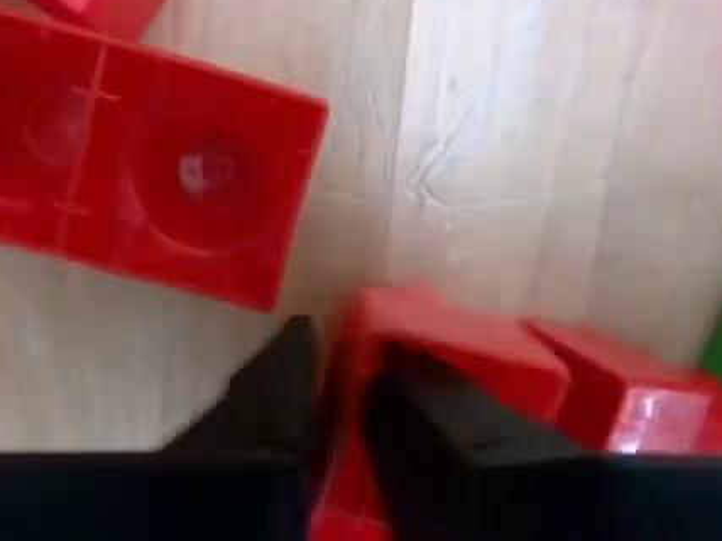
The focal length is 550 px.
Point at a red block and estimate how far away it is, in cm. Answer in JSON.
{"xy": [60, 141], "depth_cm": 8.4}
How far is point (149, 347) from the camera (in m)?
0.124
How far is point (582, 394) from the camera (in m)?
0.100
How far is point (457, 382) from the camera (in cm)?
7.5
